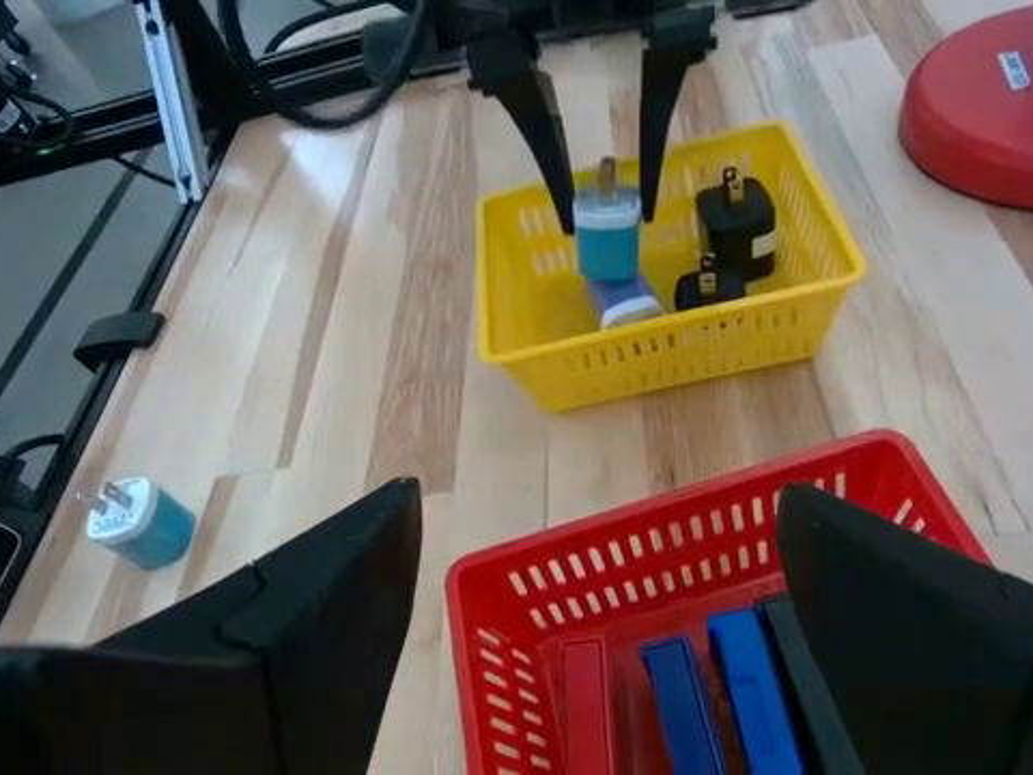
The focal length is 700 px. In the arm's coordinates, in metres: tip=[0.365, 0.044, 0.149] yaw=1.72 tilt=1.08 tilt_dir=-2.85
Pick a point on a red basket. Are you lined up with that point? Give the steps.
Red basket: at (711, 565)
Going straight down, the gripper lands at: (681, 728)
Error right in the picture ≈ 0.017 m
Error up in the picture ≈ 0.057 m
Picture right, in the arm's axes = (cos(yaw), sin(yaw)) = (cos(1.72), sin(1.72)) = (-0.149, 0.989)
Picture up, in the arm's axes = (-sin(yaw), cos(yaw)) = (-0.989, -0.149)
Move = error right · picture right + error up · picture up = 0.017 · (-0.149, 0.989) + 0.057 · (-0.989, -0.149) = (-0.059, 0.008) m
New position = tip + move = (0.365, 0.044) + (-0.059, 0.008) = (0.306, 0.052) m
Distance to move = √((-0.059)² + 0.008²) = 0.060 m
Lined up (within 0.02 m)? 0.060 ≥ 0.02, so no
